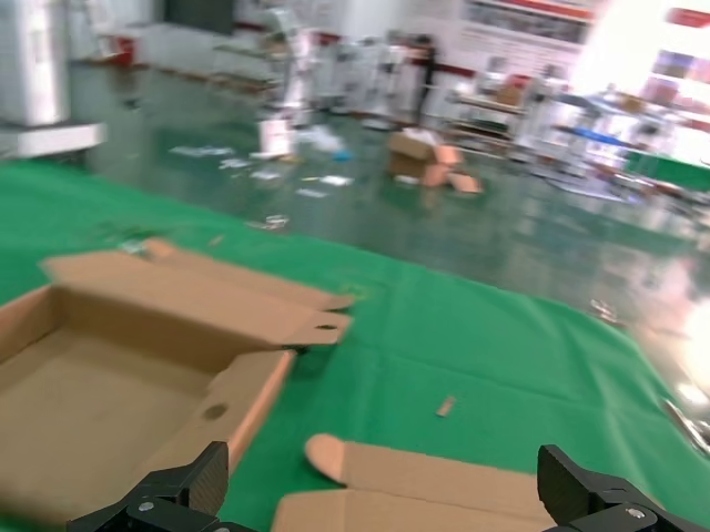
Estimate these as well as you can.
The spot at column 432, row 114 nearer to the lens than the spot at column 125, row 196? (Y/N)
N.

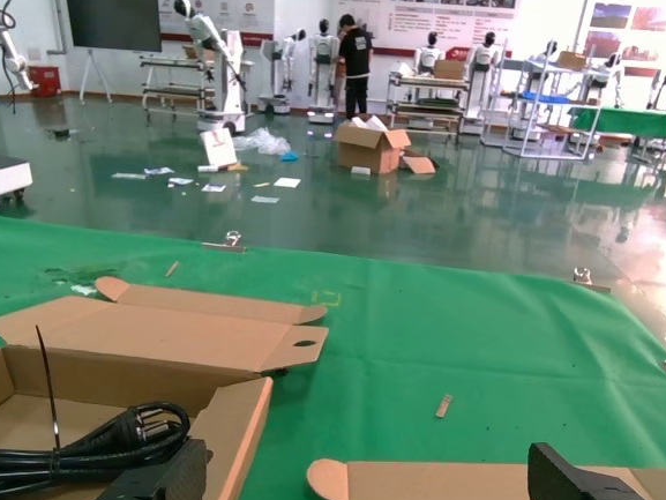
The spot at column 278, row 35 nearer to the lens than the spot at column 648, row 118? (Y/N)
N.

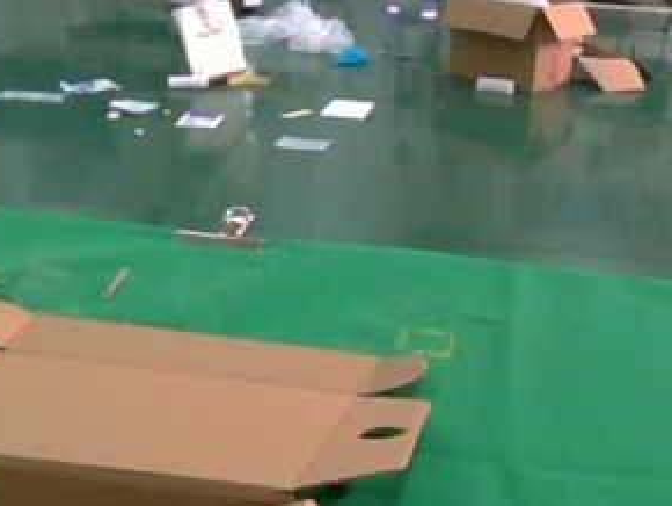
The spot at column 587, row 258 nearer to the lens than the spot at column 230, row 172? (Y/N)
Y.

